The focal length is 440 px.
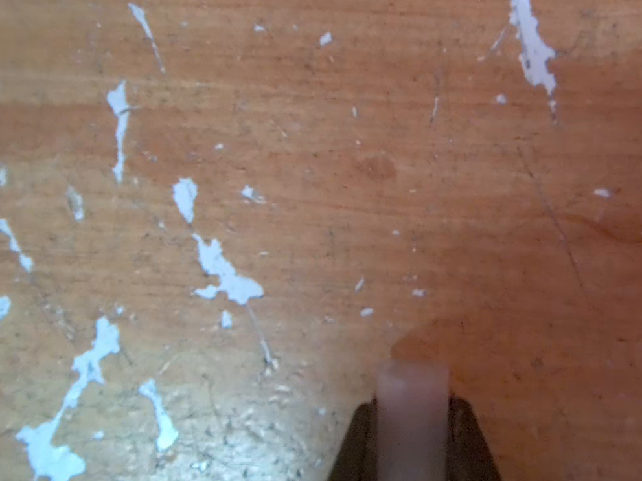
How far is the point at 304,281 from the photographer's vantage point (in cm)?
10.8

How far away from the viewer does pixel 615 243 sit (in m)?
0.089

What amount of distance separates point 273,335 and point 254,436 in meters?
0.022

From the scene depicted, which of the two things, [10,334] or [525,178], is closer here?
[525,178]

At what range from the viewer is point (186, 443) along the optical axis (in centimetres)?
11.6

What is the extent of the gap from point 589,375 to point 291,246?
0.074 m

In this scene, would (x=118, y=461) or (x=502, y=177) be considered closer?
(x=502, y=177)

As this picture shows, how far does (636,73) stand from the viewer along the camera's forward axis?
0.280 feet

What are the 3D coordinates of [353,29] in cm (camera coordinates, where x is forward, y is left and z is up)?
(10.2, -0.8, 4.9)

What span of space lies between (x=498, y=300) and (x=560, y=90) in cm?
4.9

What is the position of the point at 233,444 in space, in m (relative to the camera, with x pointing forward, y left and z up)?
(0.113, 0.018, -0.043)

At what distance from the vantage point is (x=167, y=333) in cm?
11.6

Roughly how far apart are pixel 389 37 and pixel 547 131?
0.144 ft

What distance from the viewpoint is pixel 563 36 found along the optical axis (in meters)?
0.089

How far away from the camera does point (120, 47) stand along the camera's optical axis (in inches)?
4.63

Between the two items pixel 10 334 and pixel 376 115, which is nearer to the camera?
pixel 376 115

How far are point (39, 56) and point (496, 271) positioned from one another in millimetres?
125

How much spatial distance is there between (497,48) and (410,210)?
0.042m

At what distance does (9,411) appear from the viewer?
0.416ft

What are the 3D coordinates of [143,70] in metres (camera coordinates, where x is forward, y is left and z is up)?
(0.116, 0.043, 0.041)

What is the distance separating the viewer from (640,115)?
0.086 meters
